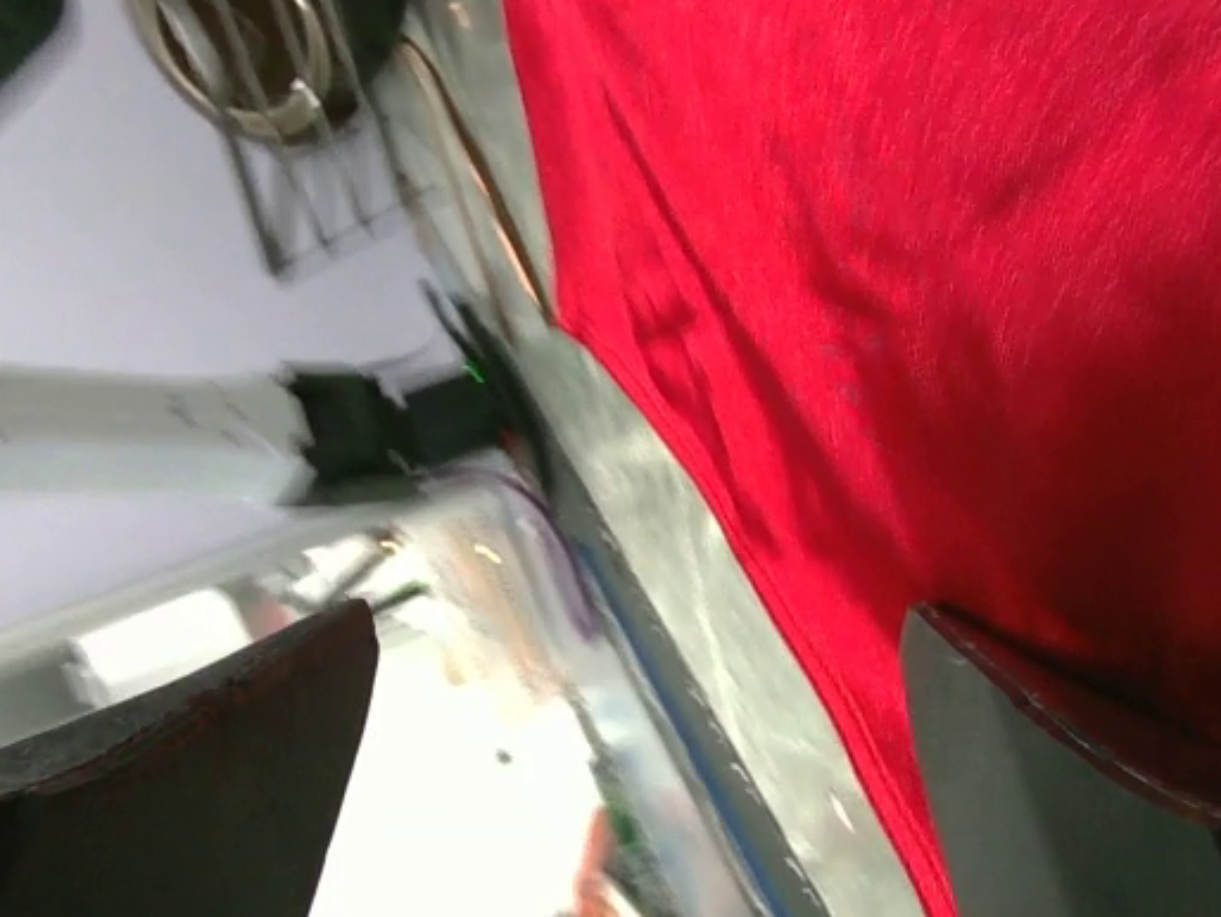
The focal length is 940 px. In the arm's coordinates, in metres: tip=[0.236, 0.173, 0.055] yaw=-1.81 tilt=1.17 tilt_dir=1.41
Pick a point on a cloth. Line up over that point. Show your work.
Cloth: pixel (984, 255)
Going straight down, the gripper lands at: (865, 539)
Offset right in the image ≈ 0.007 m
Offset up in the image ≈ 0.064 m
Image right, in the arm's axes = (cos(yaw), sin(yaw)) = (cos(-1.81), sin(-1.81)) = (-0.237, -0.972)
Image up, in the arm's axes = (-sin(yaw), cos(yaw)) = (0.972, -0.237)
Move = offset right × image right + offset up × image up = 0.007 × (-0.237, -0.972) + 0.064 × (0.972, -0.237) = (0.061, -0.022) m
Target = tip + move = (0.236, 0.173) + (0.061, -0.022) = (0.297, 0.151) m
Distance to move = √(0.061² + (-0.022)²) = 0.065 m
Lined up before moving (within 0.02 m)? 0.065 ≥ 0.02, so no
